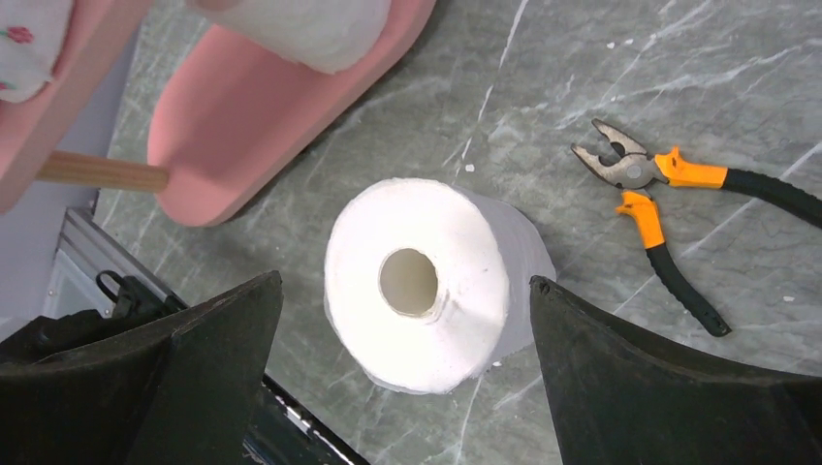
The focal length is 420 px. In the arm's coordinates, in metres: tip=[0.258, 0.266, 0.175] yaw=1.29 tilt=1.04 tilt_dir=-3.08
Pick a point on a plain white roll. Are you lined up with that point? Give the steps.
Plain white roll: pixel (437, 254)
Going straight down, the gripper lands at: (472, 278)
Gap right in the picture ≈ -0.018 m
Gap up in the picture ≈ 0.011 m
Picture right, in the arm's axes = (cos(yaw), sin(yaw)) = (cos(1.29), sin(1.29)) = (0.277, 0.961)
Picture up, in the arm's axes = (-sin(yaw), cos(yaw)) = (-0.961, 0.277)
Move = gap right · picture right + gap up · picture up = -0.018 · (0.277, 0.961) + 0.011 · (-0.961, 0.277) = (-0.016, -0.014) m
New position = tip + move = (0.258, 0.266) + (-0.016, -0.014) = (0.242, 0.252) m
Distance to move = √((-0.016)² + (-0.014)²) = 0.021 m
Lined up (within 0.02 m)? 0.021 ≥ 0.02, so no
